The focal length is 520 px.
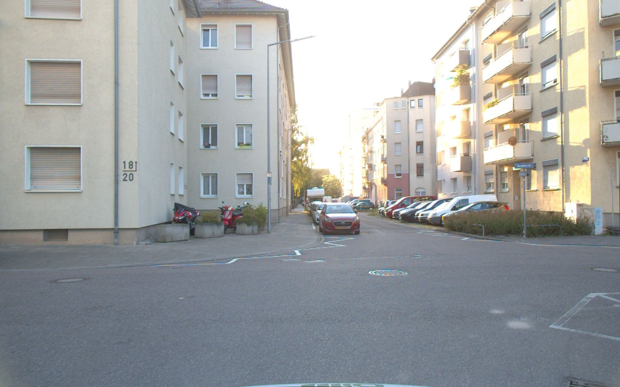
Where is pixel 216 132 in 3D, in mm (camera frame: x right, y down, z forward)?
(-6527, -3708, 34670)

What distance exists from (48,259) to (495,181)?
104 ft

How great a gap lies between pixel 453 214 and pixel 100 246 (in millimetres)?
17946

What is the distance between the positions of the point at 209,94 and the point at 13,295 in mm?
27038

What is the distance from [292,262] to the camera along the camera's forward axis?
47.3 ft

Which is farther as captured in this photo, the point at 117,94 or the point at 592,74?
the point at 592,74

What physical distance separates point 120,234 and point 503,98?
2709 cm

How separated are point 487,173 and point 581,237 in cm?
1984

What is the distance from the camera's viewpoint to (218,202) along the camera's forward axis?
34213 millimetres

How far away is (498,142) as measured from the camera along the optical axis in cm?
3493

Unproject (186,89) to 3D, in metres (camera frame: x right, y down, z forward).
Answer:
(-7.29, -5.47, 29.51)

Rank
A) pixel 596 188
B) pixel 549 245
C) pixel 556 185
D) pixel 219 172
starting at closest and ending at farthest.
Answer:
pixel 549 245 < pixel 596 188 < pixel 556 185 < pixel 219 172

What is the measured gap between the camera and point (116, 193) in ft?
57.1

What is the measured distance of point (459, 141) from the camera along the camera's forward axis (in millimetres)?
46702

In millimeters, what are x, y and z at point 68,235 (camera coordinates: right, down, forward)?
(-8267, 1461, 17505)

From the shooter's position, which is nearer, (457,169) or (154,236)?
(154,236)

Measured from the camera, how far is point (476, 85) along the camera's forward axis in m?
42.3

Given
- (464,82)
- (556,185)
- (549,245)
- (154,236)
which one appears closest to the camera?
(549,245)

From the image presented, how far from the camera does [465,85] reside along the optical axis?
43.6 m

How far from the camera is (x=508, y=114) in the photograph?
109ft

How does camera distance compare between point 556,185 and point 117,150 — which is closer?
point 117,150

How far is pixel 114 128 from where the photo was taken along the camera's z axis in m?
17.5

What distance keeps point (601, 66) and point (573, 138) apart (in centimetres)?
412
